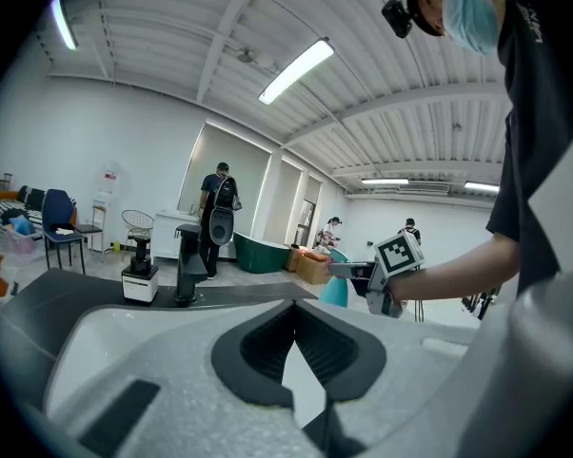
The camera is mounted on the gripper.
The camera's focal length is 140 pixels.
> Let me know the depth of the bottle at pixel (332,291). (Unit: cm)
32.8 cm from the camera.
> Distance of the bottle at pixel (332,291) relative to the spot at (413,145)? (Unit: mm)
Approximately 3197 mm.
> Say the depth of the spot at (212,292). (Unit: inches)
14.6 in or so.
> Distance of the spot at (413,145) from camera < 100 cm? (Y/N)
N
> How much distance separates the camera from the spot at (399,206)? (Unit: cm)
Its depth is about 349.3 cm.
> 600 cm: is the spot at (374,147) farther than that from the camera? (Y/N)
N
